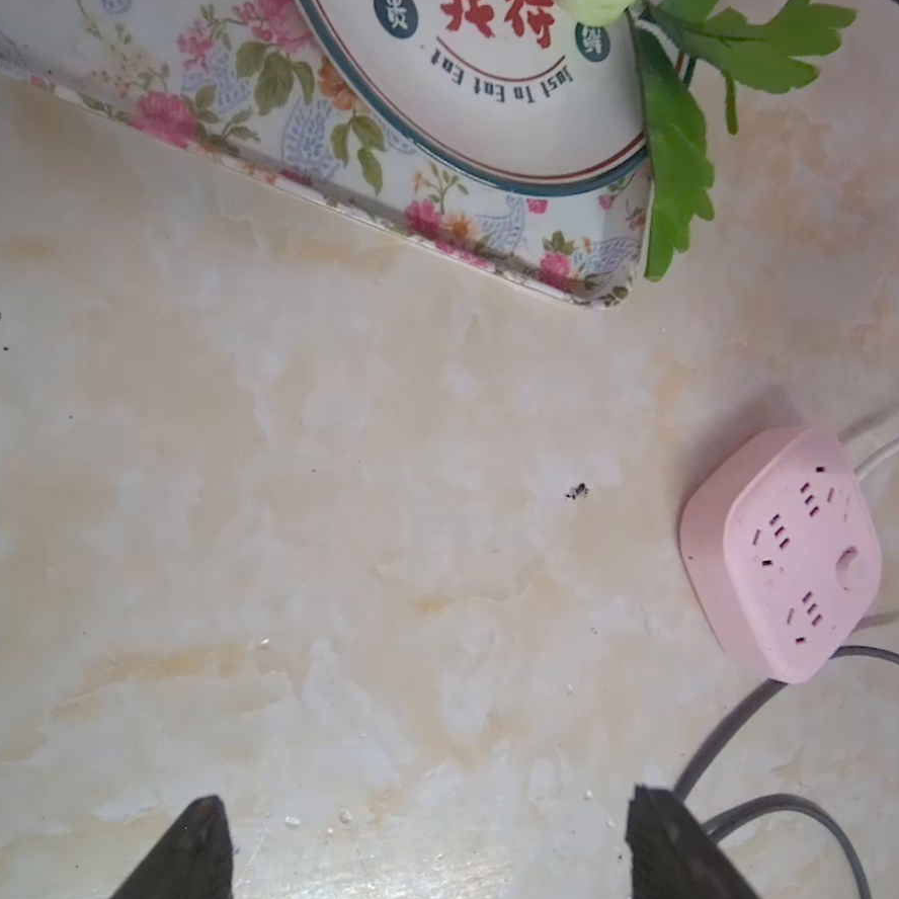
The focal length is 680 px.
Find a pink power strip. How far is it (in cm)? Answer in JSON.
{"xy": [775, 529], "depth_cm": 31.4}
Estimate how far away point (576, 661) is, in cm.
30.1
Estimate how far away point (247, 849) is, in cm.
23.8
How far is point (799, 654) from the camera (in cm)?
32.0
